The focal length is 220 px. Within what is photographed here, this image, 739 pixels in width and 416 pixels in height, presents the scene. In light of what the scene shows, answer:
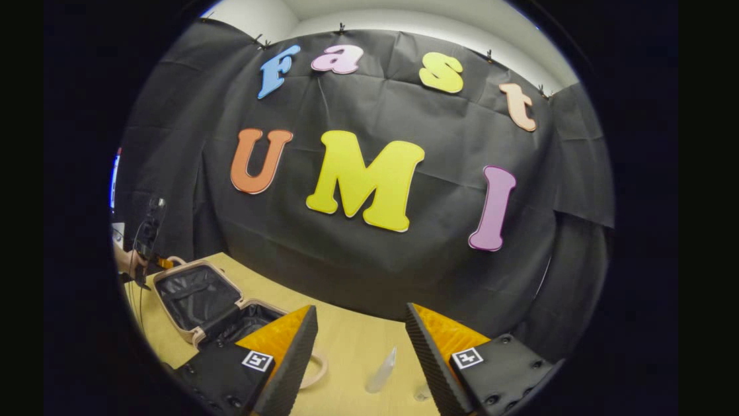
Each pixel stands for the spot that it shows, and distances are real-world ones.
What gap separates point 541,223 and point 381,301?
72.1cm

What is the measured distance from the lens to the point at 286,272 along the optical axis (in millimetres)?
827

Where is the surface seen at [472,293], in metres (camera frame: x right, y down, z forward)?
(0.395, 0.346, 0.686)

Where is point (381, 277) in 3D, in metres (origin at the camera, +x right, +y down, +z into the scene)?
(0.045, 0.280, 0.745)

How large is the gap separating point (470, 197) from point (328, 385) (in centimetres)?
75.3

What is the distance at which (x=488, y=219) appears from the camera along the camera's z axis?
666 mm

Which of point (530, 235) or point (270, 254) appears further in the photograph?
point (270, 254)

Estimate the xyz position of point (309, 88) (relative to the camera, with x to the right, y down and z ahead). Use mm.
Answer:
(-254, -625, 818)

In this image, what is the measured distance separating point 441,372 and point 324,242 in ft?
2.475

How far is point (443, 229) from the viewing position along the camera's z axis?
0.695 meters

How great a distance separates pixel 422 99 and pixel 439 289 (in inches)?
31.79

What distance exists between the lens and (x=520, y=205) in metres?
0.659

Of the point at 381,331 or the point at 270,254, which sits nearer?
the point at 381,331

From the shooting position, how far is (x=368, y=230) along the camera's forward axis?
2.468 ft

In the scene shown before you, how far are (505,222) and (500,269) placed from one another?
197mm

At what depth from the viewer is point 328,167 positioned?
0.788 metres

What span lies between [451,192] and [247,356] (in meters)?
0.730

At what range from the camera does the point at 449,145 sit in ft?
2.307

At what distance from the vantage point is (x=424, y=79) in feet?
2.375

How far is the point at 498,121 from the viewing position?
0.673 m
